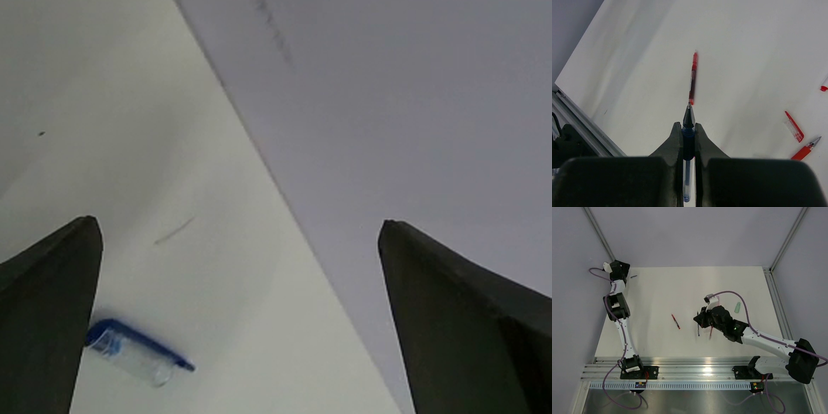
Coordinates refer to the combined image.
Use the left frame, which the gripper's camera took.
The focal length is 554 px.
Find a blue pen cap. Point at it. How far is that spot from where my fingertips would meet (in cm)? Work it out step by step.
Where the fingertips would meet: at (243, 237), depth ~ 14.9 cm
Blue pen cap: at (136, 352), depth ~ 19.5 cm
Forward = object depth - fingertip depth = 19.5 - 14.9 = 4.6 cm
Right of the fingertips ~ -3.9 cm
Down from the fingertips ~ 4.7 cm
Straight-line distance = sqrt(forward**2 + right**2 + down**2) = sqrt(4.6**2 + (-3.9)**2 + 4.7**2) = 7.6 cm
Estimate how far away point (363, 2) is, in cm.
18.0
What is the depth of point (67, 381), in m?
0.12
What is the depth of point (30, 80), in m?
0.17
